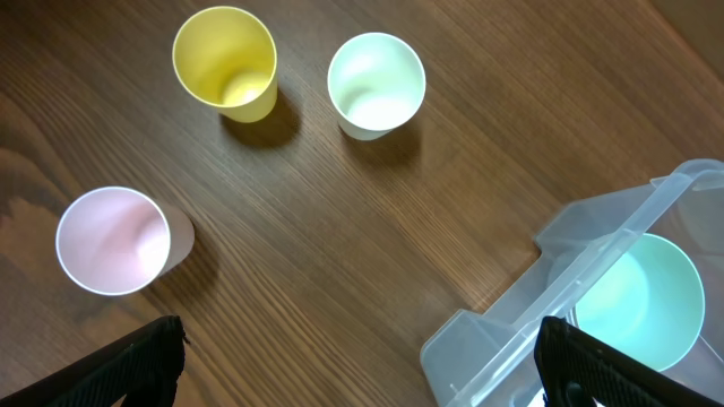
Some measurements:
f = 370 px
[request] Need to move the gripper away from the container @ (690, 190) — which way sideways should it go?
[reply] Left
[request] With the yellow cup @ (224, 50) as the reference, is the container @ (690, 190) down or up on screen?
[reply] Down
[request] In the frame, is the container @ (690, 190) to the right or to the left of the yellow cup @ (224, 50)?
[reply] Right
